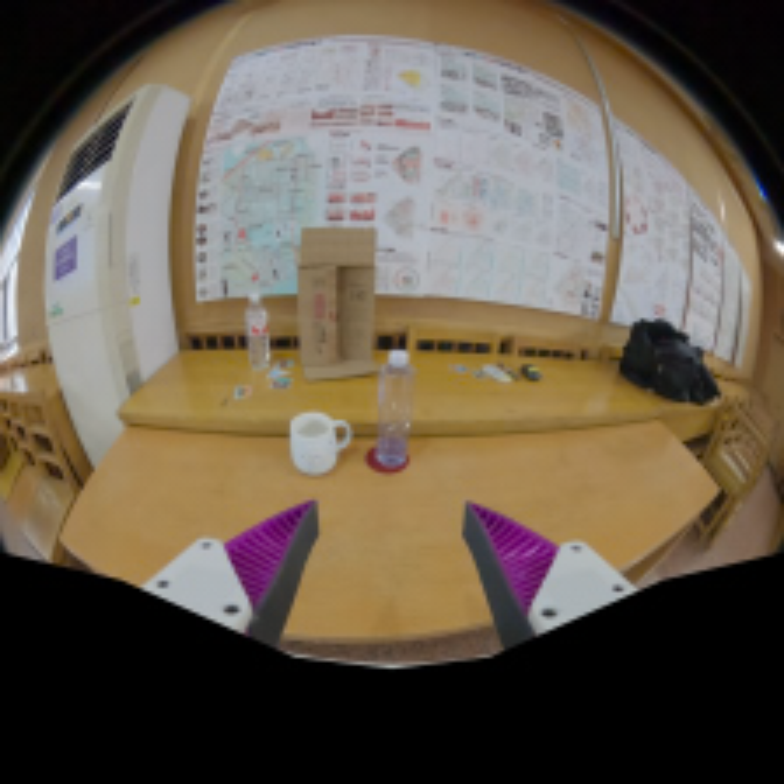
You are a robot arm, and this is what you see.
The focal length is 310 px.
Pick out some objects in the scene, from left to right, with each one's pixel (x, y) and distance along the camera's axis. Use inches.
- clear plastic bottle: [257, 323]; 31.3 in
- white mug: [313, 446]; 20.6 in
- cardboard box: [334, 264]; 30.7 in
- wooden chair: [386, 337]; 43.7 in
- clear plastic bottle: [397, 376]; 20.5 in
- wooden chair: [421, 337]; 42.9 in
- wooden chair: [516, 344]; 44.8 in
- wooden chair: [610, 351]; 48.4 in

